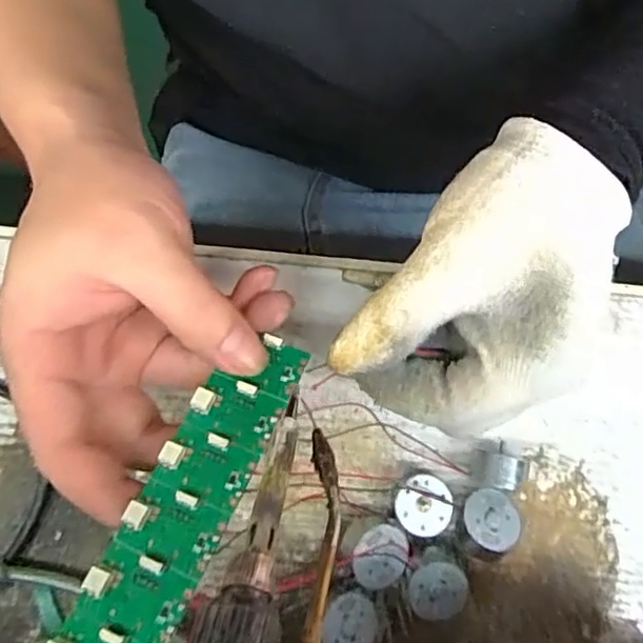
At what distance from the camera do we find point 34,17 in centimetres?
27.3

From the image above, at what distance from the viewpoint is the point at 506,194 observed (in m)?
0.198

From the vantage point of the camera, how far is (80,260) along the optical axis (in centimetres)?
21.7

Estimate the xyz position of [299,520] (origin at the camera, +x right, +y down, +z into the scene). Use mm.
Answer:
(-7, 80, 277)

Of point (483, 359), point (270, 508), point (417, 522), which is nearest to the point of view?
point (270, 508)

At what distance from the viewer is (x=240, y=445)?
0.224 m

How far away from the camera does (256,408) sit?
228 millimetres

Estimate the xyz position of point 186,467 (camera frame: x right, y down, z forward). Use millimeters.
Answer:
(-43, 46, 222)

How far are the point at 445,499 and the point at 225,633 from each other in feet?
0.432

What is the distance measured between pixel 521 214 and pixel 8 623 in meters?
0.254

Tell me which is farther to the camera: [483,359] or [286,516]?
[286,516]

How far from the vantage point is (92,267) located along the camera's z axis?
21.7cm

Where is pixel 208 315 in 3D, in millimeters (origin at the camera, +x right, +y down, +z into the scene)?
(-37, -4, 220)

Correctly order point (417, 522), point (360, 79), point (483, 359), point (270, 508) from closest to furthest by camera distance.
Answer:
point (270, 508), point (483, 359), point (417, 522), point (360, 79)

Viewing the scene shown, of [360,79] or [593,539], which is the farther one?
[360,79]

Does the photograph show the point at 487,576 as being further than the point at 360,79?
No

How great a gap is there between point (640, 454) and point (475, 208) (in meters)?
0.148

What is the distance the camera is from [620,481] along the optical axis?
0.270 m

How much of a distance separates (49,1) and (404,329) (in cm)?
22.7

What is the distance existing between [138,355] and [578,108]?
18.8cm

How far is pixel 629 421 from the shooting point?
0.901ft

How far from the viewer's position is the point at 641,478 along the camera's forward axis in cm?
27.0

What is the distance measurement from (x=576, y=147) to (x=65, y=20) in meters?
0.238
